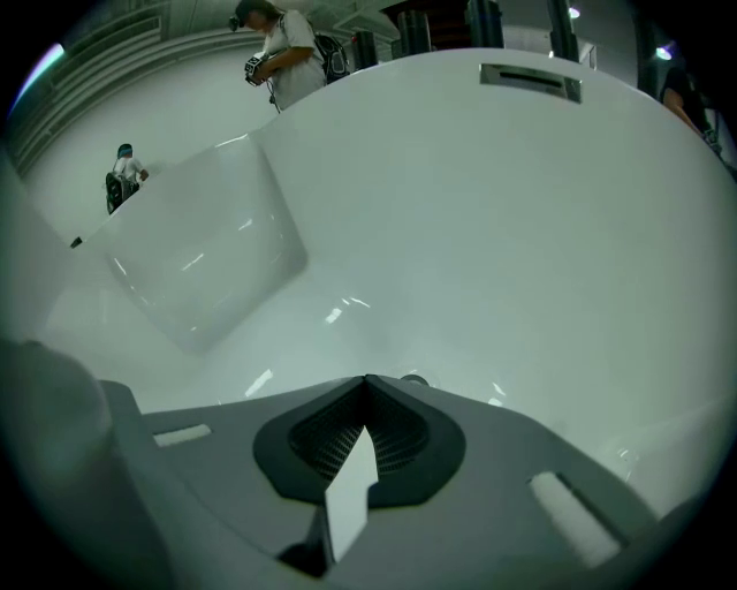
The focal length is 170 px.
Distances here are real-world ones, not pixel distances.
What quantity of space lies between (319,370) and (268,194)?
22.61 inches

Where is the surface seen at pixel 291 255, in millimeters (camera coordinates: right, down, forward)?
(-257, -125, 543)

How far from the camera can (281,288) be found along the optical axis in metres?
0.51

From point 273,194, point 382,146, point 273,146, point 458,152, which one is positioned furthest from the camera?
point 273,194

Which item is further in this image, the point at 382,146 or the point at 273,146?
the point at 273,146

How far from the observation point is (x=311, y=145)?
29.1 centimetres

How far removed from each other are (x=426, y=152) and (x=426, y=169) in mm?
22

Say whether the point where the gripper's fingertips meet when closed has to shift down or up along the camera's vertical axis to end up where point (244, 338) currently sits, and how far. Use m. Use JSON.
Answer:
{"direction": "down", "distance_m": 0.087}

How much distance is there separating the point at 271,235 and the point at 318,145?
1.109 ft

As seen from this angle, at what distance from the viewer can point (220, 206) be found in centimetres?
40.5

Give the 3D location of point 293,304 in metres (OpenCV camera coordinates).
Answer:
(-0.230, 0.036, 0.501)

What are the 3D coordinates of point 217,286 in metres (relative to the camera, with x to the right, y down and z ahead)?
(-0.482, -0.020, 0.447)

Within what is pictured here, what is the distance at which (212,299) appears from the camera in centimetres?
44.3

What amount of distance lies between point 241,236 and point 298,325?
34.1 cm

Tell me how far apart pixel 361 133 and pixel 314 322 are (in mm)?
452

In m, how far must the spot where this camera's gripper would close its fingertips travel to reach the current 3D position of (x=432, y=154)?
0.25

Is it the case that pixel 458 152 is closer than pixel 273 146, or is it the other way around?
pixel 458 152

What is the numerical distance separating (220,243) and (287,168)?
0.31 metres

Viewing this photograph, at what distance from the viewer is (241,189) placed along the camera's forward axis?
0.43 m

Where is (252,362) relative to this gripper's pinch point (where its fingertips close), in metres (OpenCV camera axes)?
(-0.344, 0.157, 0.339)

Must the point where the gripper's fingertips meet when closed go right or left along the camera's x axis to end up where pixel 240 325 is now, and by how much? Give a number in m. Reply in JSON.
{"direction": "left", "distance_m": 0.393}

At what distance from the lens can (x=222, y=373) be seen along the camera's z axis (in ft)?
1.36

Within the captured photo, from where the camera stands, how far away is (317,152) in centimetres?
29.3

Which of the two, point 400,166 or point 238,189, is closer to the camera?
point 400,166

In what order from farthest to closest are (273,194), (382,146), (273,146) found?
(273,194) > (273,146) > (382,146)

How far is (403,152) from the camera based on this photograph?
0.20 meters

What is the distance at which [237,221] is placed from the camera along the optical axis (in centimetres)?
45.1
